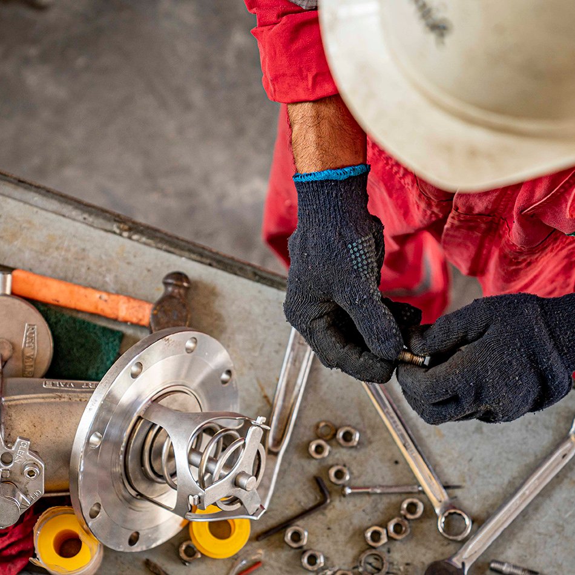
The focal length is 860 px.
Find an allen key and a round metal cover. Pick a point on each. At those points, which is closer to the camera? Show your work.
Allen key: at (301, 515), depth ~ 79.1 cm
Round metal cover: at (126, 434), depth ~ 66.9 cm
Comparison: 66.9 < 79.1
Closer: round metal cover
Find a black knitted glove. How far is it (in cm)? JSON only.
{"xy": [506, 354], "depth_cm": 66.0}
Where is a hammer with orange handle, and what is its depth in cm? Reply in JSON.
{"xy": [23, 281], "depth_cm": 80.9}
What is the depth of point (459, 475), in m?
0.811
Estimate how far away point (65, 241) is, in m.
0.860
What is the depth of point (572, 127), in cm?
49.3
